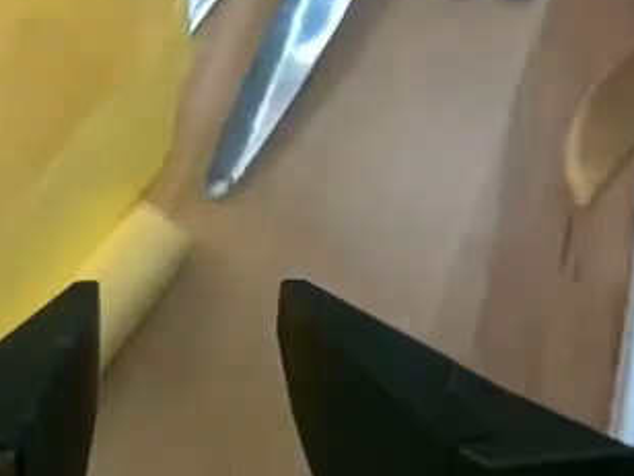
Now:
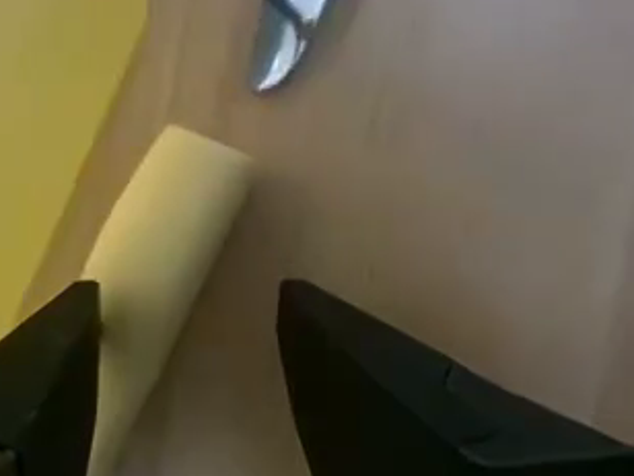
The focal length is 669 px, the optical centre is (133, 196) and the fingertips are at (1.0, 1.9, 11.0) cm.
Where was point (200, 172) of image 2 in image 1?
[155, 238]
